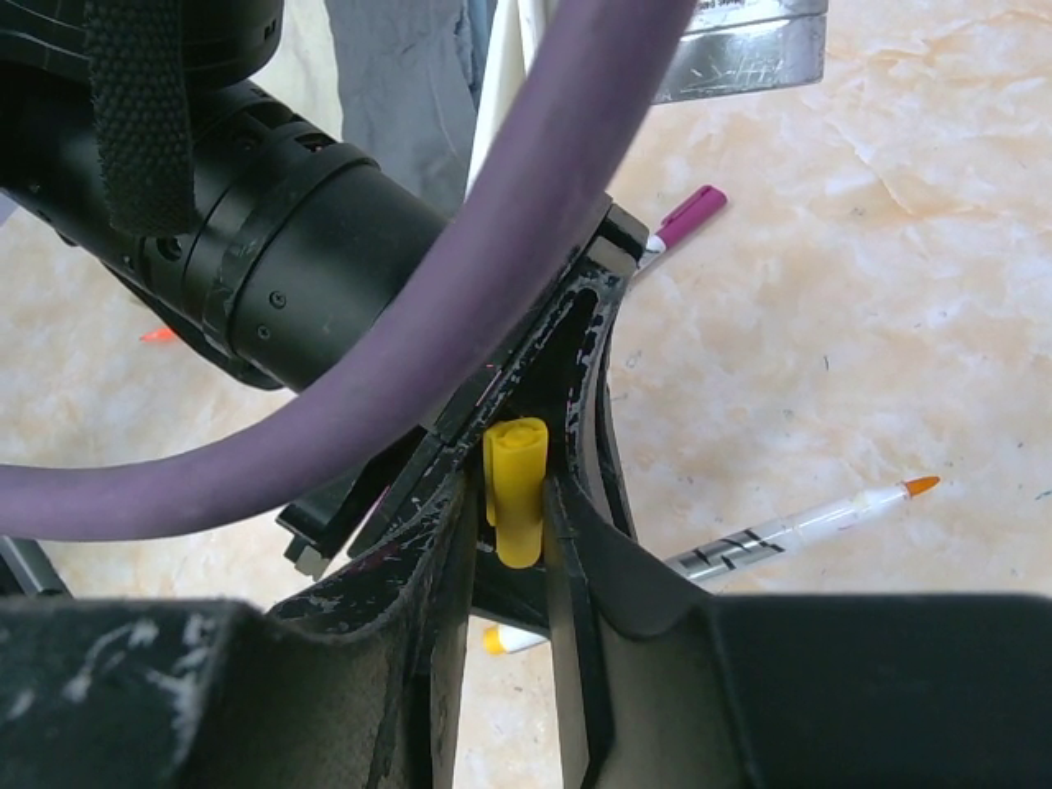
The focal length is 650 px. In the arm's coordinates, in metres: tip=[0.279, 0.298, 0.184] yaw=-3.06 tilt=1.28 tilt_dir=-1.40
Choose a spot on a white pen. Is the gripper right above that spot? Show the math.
White pen: at (783, 535)
Spot straight below the gripper: (509, 487)
Error right in the image ≈ 0.061 m
Error up in the image ≈ -0.009 m
Image right, in the arm's axes = (cos(yaw), sin(yaw)) = (cos(-3.06), sin(-3.06)) = (-0.997, -0.082)
Image up, in the arm's axes = (-sin(yaw), cos(yaw)) = (0.082, -0.997)
Move = error right * image right + error up * image up = 0.061 * (-0.997, -0.082) + (-0.009) * (0.082, -0.997) = (-0.062, 0.004) m
New position = tip + move = (0.279, 0.298) + (-0.062, 0.004) = (0.217, 0.302) m
Length of the move = sqrt((-0.062)^2 + 0.004^2) = 0.062 m
Lined up (within 0.02 m)? 0.062 >= 0.02, so no
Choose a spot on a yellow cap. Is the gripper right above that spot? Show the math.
Yellow cap: at (513, 444)
Spot straight below the gripper: (509, 487)
Error right in the image ≈ 0.007 m
Error up in the image ≈ 0.002 m
Image right, in the arm's axes = (cos(yaw), sin(yaw)) = (cos(-3.06), sin(-3.06)) = (-0.997, -0.082)
Image up, in the arm's axes = (-sin(yaw), cos(yaw)) = (0.082, -0.997)
Move = error right * image right + error up * image up = 0.007 * (-0.997, -0.082) + 0.002 * (0.082, -0.997) = (-0.007, -0.003) m
New position = tip + move = (0.279, 0.298) + (-0.007, -0.003) = (0.272, 0.295) m
Length of the move = sqrt((-0.007)^2 + (-0.003)^2) = 0.008 m
Lined up (within 0.02 m)? 0.008 < 0.02, so yes
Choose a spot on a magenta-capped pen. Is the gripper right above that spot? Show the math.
Magenta-capped pen: at (707, 201)
Spot straight below the gripper: (509, 487)
Error right in the image ≈ 0.061 m
Error up in the image ≈ 0.186 m
Image right, in the arm's axes = (cos(yaw), sin(yaw)) = (cos(-3.06), sin(-3.06)) = (-0.997, -0.082)
Image up, in the arm's axes = (-sin(yaw), cos(yaw)) = (0.082, -0.997)
Move = error right * image right + error up * image up = 0.061 * (-0.997, -0.082) + 0.186 * (0.082, -0.997) = (-0.046, -0.190) m
New position = tip + move = (0.279, 0.298) + (-0.046, -0.190) = (0.233, 0.108) m
Length of the move = sqrt((-0.046)^2 + (-0.190)^2) = 0.195 m
Lined up (within 0.02 m)? 0.195 >= 0.02, so no
